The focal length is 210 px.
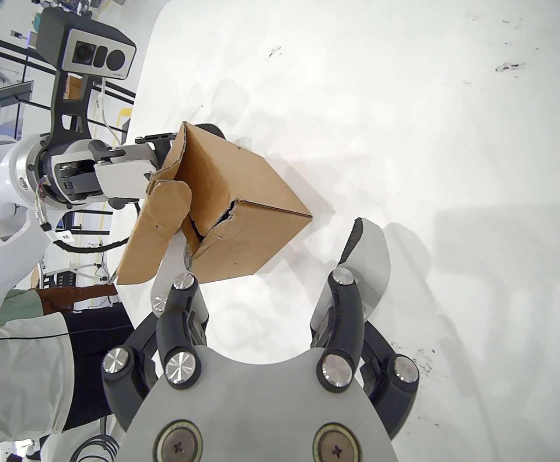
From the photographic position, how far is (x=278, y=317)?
0.593 feet

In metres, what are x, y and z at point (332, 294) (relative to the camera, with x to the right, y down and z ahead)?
(0.023, 0.025, 0.077)

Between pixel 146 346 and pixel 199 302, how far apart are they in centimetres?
2.3

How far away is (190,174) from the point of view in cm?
13.2

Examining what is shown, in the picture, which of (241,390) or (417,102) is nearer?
(241,390)

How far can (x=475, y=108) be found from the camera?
0.101 meters

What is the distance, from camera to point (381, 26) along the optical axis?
0.433 ft

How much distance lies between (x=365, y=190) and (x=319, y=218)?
0.039m

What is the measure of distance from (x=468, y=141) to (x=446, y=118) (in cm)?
1.8

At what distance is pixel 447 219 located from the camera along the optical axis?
10.9cm

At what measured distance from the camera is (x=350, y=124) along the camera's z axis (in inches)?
5.76

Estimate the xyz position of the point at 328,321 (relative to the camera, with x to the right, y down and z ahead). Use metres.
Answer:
(0.021, 0.033, 0.072)

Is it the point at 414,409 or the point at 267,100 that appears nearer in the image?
the point at 414,409

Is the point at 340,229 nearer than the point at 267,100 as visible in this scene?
Yes

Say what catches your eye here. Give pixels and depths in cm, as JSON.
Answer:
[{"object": "cardboard carton", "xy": [245, 209], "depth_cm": 11.6}]

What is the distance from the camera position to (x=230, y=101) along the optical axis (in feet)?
0.768

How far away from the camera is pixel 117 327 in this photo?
0.677 metres

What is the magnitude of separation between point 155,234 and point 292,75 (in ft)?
0.567
